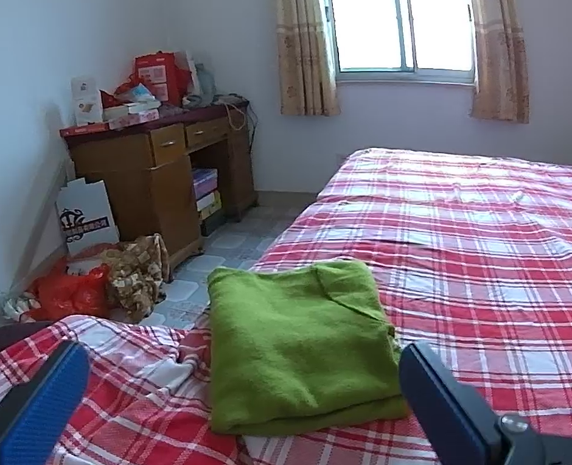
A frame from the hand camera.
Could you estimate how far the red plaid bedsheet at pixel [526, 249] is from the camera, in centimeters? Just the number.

63

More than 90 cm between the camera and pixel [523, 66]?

yep

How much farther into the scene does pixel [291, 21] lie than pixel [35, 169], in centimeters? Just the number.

60

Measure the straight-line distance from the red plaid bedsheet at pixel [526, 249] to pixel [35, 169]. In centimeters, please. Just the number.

193

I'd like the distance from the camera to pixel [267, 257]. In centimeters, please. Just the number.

69

